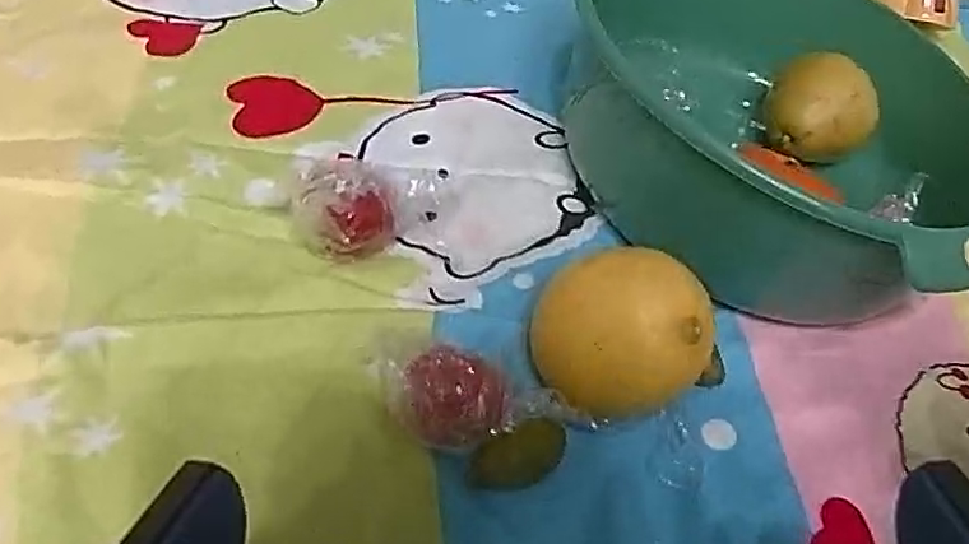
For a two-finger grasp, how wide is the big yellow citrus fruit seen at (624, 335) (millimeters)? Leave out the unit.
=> 54
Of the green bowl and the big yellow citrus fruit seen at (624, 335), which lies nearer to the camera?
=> big yellow citrus fruit
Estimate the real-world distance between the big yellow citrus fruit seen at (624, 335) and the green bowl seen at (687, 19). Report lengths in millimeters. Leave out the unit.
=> 222
